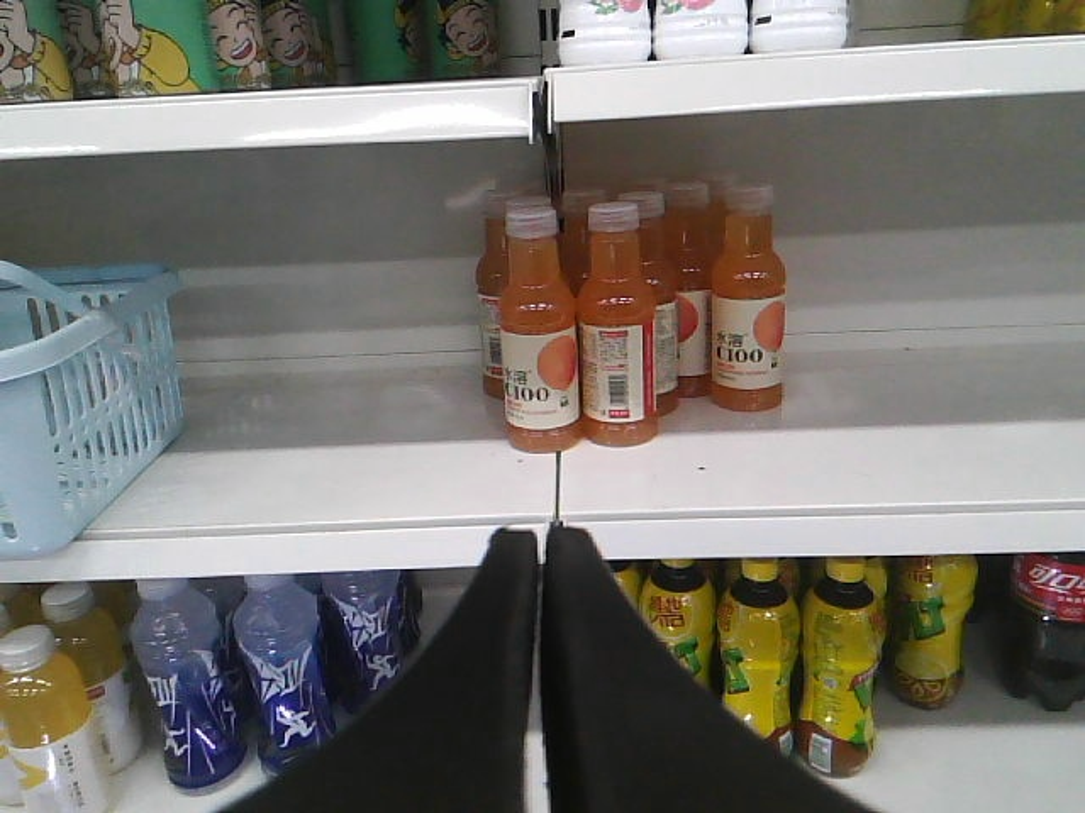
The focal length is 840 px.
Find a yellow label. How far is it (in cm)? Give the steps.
Location: (758, 636)
Endpoints: (723, 663), (792, 668)
Apparent span = √((792 − 723)² + (668 − 663)²) = 69 px
Real span ≈ 5.6 cm
Distance = focal length × real span ÷ apparent span = 840 × 5.6 ÷ 69 = 68.2 cm
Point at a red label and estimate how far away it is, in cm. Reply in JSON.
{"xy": [1048, 585], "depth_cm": 74.7}
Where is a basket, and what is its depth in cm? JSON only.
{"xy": [89, 368], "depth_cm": 60.6}
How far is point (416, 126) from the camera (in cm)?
49.5
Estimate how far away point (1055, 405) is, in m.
0.73
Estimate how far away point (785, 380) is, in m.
0.81
